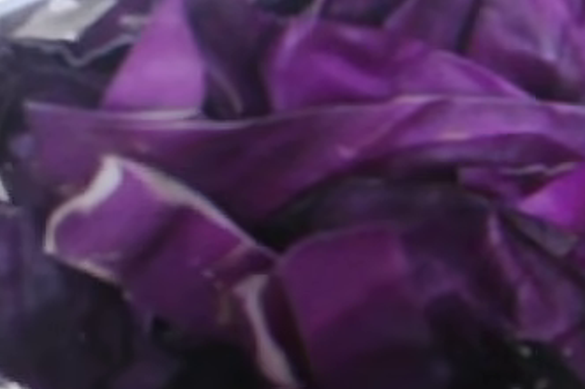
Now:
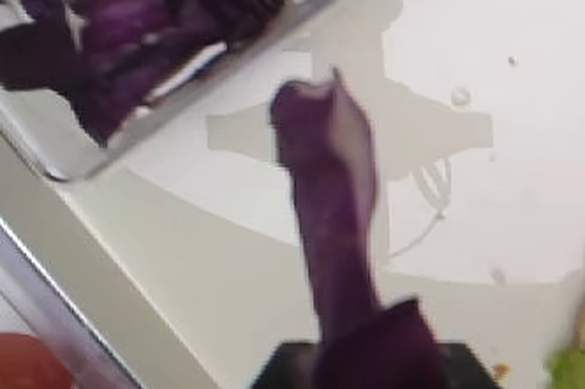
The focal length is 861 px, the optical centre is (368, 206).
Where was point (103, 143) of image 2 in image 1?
out of view
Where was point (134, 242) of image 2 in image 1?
out of view
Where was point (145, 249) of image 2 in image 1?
out of view
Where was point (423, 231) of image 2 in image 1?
out of view
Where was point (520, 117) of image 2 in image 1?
out of view
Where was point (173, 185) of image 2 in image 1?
out of view
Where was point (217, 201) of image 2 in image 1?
out of view
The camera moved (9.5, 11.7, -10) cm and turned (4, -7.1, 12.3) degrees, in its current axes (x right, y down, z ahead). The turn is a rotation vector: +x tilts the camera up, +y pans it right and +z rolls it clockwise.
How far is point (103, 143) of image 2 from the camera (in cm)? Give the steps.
Match in image 1: out of view, so can't triangulate
Depth by eye ≈ 24.4 cm
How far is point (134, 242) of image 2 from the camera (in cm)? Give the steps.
Match in image 1: out of view, so can't triangulate
Depth by eye ≈ 26.8 cm
